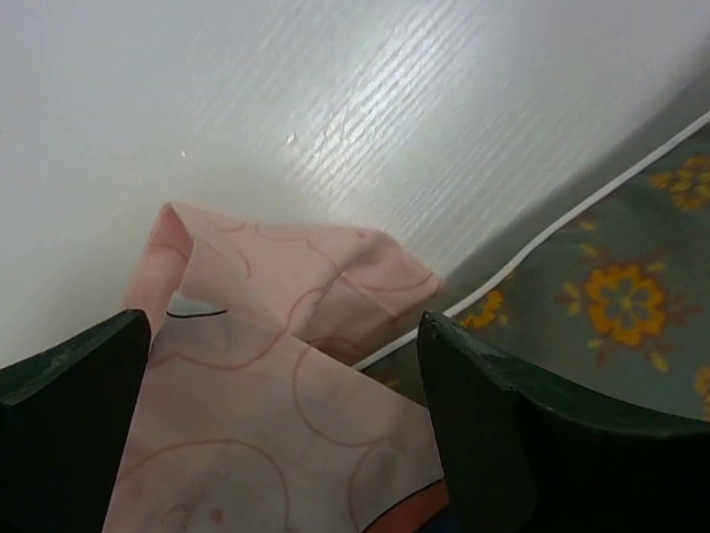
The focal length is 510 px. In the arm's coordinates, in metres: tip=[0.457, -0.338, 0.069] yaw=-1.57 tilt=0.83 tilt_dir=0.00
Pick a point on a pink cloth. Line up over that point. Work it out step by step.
Pink cloth: pixel (266, 451)
Where the gripper would land: (283, 309)
Gap right in the image ≈ -0.005 m
Gap up in the image ≈ -0.044 m
Image right, in the arm's axes = (cos(yaw), sin(yaw)) = (cos(-1.57), sin(-1.57)) = (0.001, -1.000)
Image up, in the arm's axes = (-sin(yaw), cos(yaw)) = (1.000, 0.001)
Move = gap right × image right + gap up × image up = -0.005 × (0.001, -1.000) + (-0.044) × (1.000, 0.001) = (-0.044, 0.005) m
New position = tip + move = (0.457, -0.338) + (-0.044, 0.005) = (0.413, -0.333) m
Distance to move = √((-0.044)² + 0.005²) = 0.044 m
Lined up before moving (within 0.02 m)? 0.044 ≥ 0.02, so no
